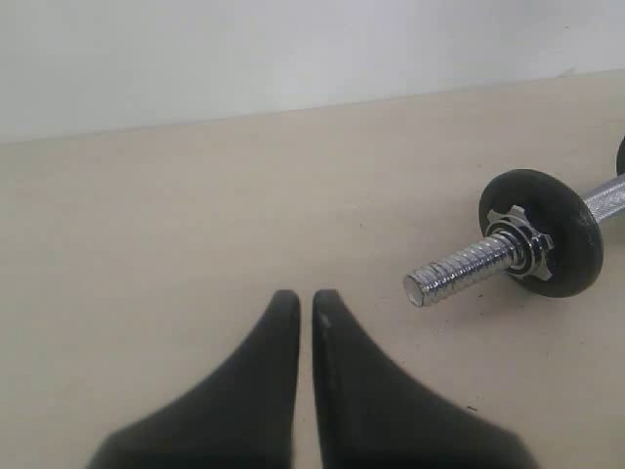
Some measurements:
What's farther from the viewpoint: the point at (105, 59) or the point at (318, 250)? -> the point at (105, 59)
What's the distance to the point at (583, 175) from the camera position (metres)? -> ~0.443 m
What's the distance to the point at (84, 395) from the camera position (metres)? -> ~0.310 m
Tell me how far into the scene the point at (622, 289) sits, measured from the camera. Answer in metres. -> ~0.326 m
